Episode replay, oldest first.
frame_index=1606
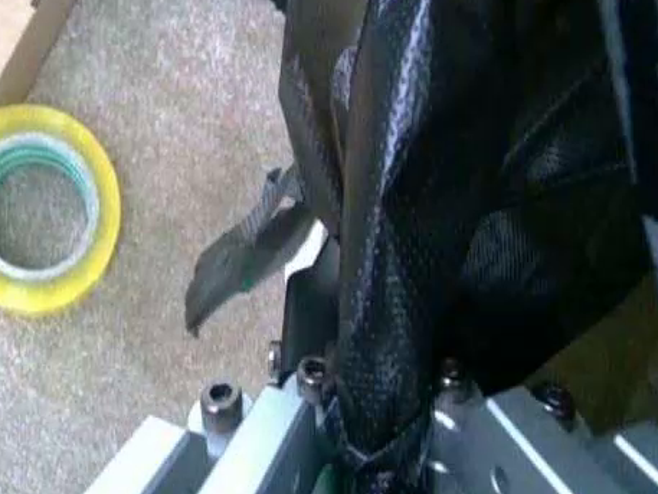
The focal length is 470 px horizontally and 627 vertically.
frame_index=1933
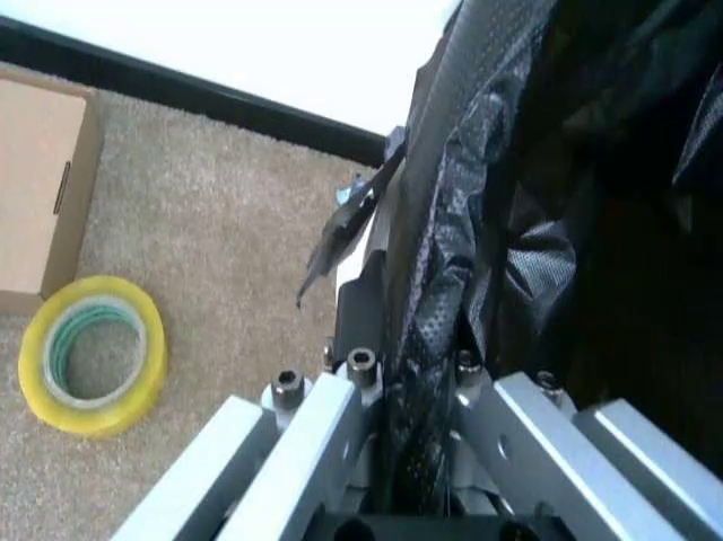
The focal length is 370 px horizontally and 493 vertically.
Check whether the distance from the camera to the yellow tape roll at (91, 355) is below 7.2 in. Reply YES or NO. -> NO.
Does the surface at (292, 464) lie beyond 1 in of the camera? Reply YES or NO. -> YES.
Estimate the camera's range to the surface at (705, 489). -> 2.6 in.
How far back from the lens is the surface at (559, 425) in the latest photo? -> 2.9 in.
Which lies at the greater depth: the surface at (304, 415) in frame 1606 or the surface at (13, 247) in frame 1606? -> The surface at (13, 247) in frame 1606.
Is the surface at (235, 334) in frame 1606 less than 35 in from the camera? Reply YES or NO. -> YES.
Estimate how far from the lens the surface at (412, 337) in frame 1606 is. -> 3.7 in.
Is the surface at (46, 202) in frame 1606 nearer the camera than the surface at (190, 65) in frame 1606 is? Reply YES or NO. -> YES.
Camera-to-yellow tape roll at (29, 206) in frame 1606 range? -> 15.1 in.
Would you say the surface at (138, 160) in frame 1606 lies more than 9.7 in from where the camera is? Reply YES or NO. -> YES.
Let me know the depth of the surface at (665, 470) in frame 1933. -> 2.7 in.
